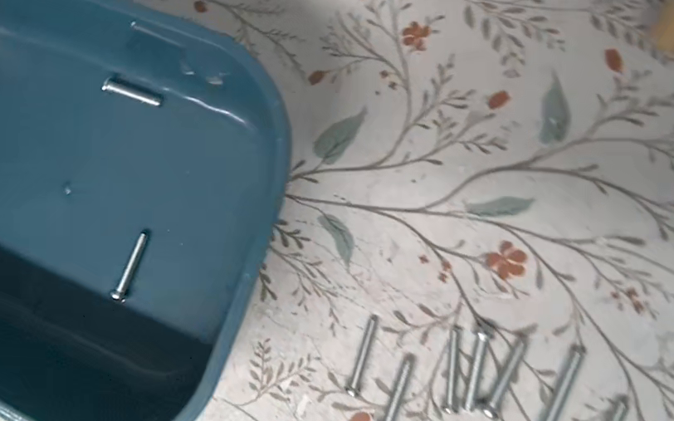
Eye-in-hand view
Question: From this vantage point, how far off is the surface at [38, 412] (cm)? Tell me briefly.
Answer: The depth is 21.1 centimetres.

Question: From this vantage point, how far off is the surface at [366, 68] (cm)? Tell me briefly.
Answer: The depth is 28.1 centimetres.

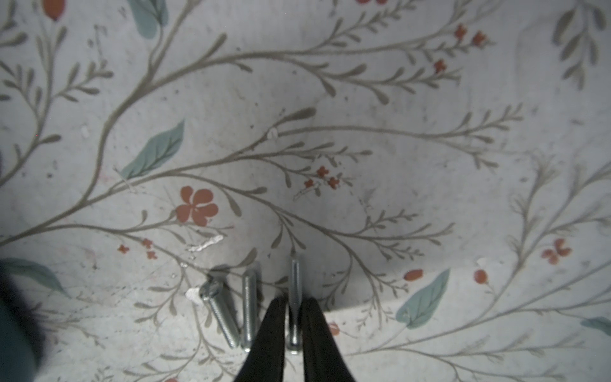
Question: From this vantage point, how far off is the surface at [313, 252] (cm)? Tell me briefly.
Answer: The depth is 9.0 centimetres.

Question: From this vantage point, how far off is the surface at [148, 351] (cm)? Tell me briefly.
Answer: The depth is 10.1 centimetres.

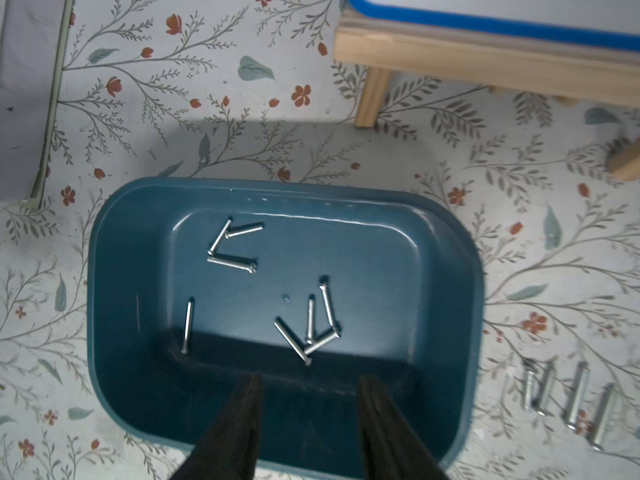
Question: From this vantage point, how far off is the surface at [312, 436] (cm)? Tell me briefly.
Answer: The depth is 19.0 centimetres.

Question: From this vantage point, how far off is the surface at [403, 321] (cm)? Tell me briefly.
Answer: The depth is 21.8 centimetres.

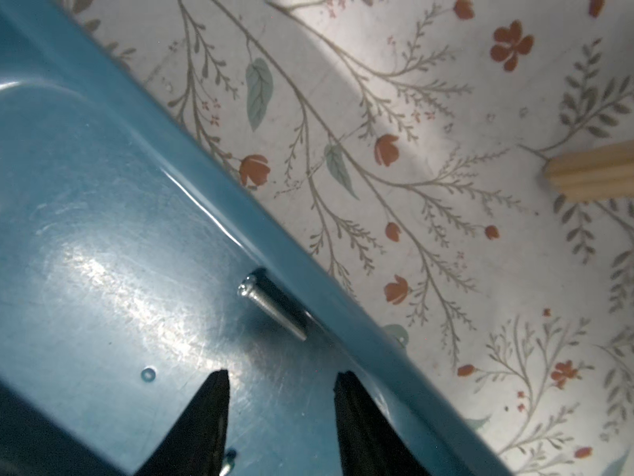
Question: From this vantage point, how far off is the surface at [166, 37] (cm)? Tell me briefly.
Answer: The depth is 8.9 centimetres.

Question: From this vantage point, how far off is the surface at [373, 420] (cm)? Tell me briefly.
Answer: The depth is 7.0 centimetres.

